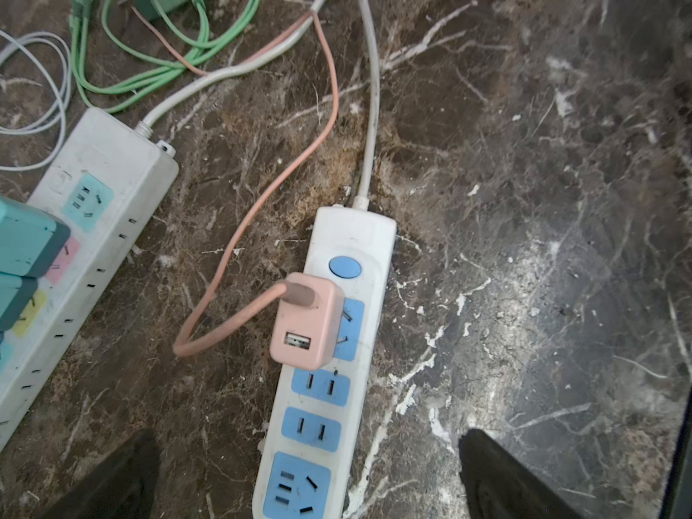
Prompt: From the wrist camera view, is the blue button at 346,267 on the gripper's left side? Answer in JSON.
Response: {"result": false}

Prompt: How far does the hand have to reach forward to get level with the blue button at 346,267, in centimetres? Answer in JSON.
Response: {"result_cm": 11}

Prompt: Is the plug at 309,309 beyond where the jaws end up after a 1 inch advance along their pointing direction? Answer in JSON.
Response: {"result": true}

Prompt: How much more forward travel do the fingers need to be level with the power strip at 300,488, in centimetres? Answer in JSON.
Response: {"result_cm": 4}

